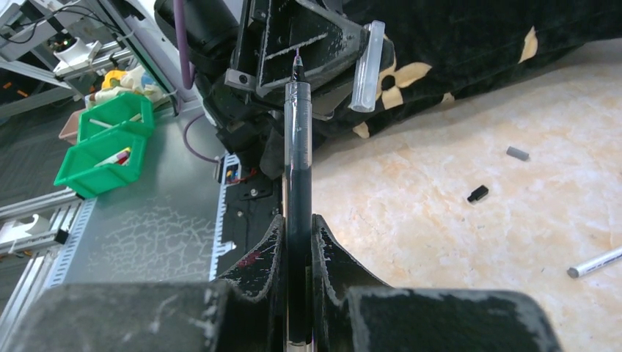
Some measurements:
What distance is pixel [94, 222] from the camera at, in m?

Estimated at 0.715m.

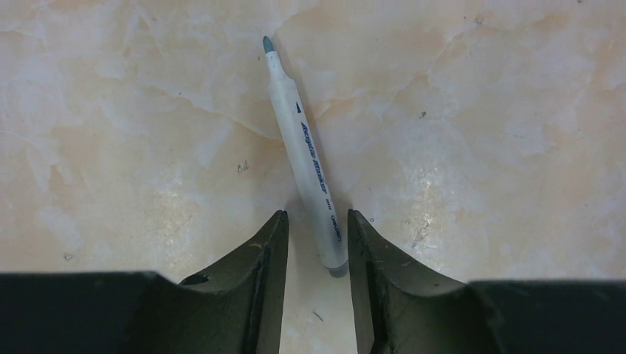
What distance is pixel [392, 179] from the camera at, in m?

Estimated at 0.150m.

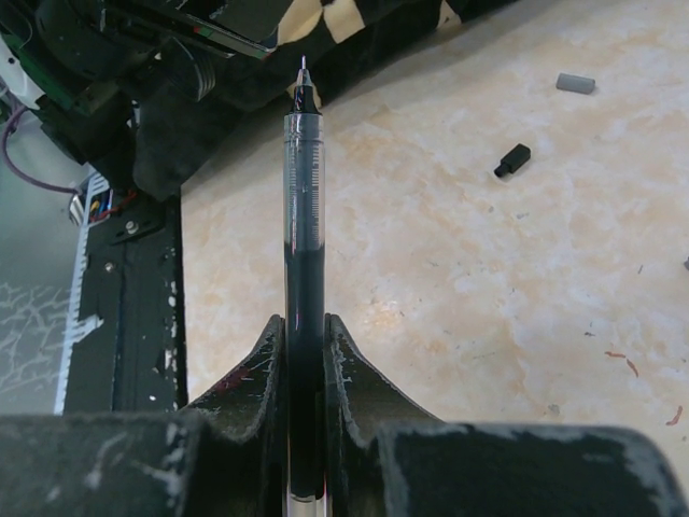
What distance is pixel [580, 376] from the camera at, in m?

Estimated at 0.309m.

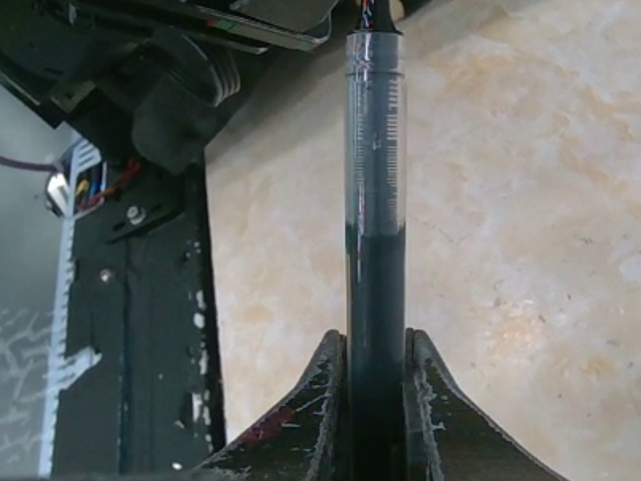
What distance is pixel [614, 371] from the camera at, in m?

Estimated at 0.311m.

